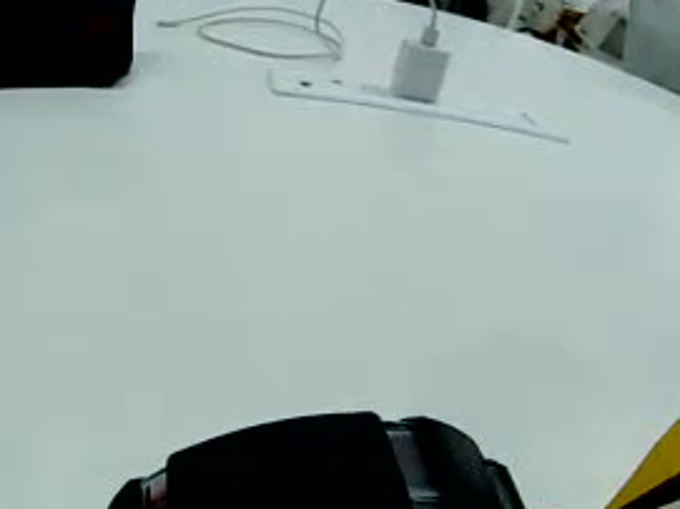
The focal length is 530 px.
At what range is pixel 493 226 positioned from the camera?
319 millimetres

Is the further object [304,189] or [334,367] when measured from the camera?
[304,189]

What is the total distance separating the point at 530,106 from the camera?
1.870 feet

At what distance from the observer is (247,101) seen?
38.7 cm

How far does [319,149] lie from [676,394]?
0.865 ft

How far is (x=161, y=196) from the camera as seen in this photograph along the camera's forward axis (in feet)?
0.873

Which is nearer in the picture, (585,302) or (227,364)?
(227,364)

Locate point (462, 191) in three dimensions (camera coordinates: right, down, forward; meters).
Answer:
(0.082, -0.042, 0.347)

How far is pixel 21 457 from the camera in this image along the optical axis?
13.9 cm

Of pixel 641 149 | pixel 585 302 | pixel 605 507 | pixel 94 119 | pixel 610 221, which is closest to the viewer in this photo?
pixel 605 507

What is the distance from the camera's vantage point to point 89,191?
0.256 metres

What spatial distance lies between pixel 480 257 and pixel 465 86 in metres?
0.336

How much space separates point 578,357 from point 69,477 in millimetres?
225

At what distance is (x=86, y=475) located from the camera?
0.467 feet

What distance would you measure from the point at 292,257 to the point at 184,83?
0.219m

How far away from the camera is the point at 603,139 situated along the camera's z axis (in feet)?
1.809

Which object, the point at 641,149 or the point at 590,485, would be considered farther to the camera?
the point at 641,149

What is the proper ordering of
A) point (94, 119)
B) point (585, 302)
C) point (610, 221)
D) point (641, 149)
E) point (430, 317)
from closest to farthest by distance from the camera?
point (430, 317)
point (585, 302)
point (94, 119)
point (610, 221)
point (641, 149)

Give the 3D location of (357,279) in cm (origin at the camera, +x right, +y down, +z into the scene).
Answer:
(0.8, 1.2, 24.8)

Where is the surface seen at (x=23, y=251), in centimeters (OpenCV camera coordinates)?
(-14.2, -0.2, 21.0)

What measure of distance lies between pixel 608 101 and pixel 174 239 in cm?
75.0

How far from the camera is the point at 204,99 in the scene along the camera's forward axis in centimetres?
37.5

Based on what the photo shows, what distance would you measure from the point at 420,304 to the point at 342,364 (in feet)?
0.187
